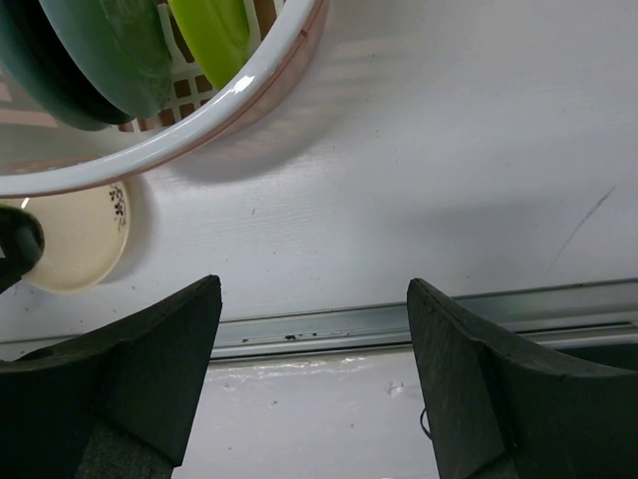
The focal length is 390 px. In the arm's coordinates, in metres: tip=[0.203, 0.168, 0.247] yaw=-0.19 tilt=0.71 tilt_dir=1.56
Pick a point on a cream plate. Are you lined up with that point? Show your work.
Cream plate: at (85, 224)
Spot straight below the gripper: (360, 213)
Gap right in the picture ≈ -0.288 m
Gap up in the picture ≈ -0.016 m
Picture right, in the arm's axes = (cos(yaw), sin(yaw)) = (cos(-0.19), sin(-0.19)) = (0.982, -0.189)
Picture up, in the arm's axes = (-sin(yaw), cos(yaw)) = (0.189, 0.982)
Move = gap right × picture right + gap up × picture up = -0.288 × (0.982, -0.189) + (-0.016) × (0.189, 0.982) = (-0.286, 0.039) m
Goal = tip + move = (0.203, 0.168) + (-0.286, 0.039) = (-0.083, 0.207) m
Length of the move = √((-0.286)² + 0.039²) = 0.289 m
Lined up (within 0.02 m)? 0.289 ≥ 0.02, so no
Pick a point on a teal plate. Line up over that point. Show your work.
Teal plate: at (112, 37)
Spot straight below the gripper: (360, 213)
Gap right in the picture ≈ -0.154 m
Gap up in the picture ≈ 0.127 m
Picture right, in the arm's axes = (cos(yaw), sin(yaw)) = (cos(-0.19), sin(-0.19)) = (0.982, -0.189)
Picture up, in the arm's axes = (-sin(yaw), cos(yaw)) = (0.189, 0.982)
Move = gap right × picture right + gap up × picture up = -0.154 × (0.982, -0.189) + 0.127 × (0.189, 0.982) = (-0.127, 0.154) m
Goal = tip + move = (0.203, 0.168) + (-0.127, 0.154) = (0.076, 0.322) m
Length of the move = √((-0.127)² + 0.154²) = 0.200 m
Lined up before the move (within 0.02 m)? 0.200 ≥ 0.02, so no
